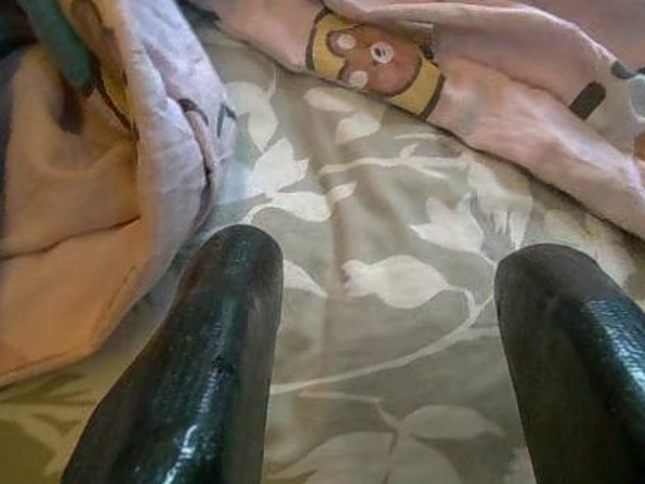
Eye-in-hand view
Estimate the distance between the camera and the spot at pixel (34, 419). In millimeters, please.
Answer: 211 mm
Estimate the distance between the camera and the spot at pixel (438, 233). In millimeters, please.
Answer: 254 mm
Estimate the distance between the camera and the spot at pixel (119, 270). In millimeters, please.
Answer: 207 mm
Estimate the distance between the camera and the spot at pixel (326, 426). In millimeters, please.
Answer: 226 mm
Estimate the distance between the camera and the spot at pixel (559, 379). In millimeters, please.
Answer: 76 mm
Estimate the distance between the camera and the spot at pixel (461, 368). In millimeters, please.
Answer: 233 mm
What is the Euclidean distance between the spot at pixel (34, 419) and the spot at pixel (119, 270) (millimeters)?
Answer: 60 mm
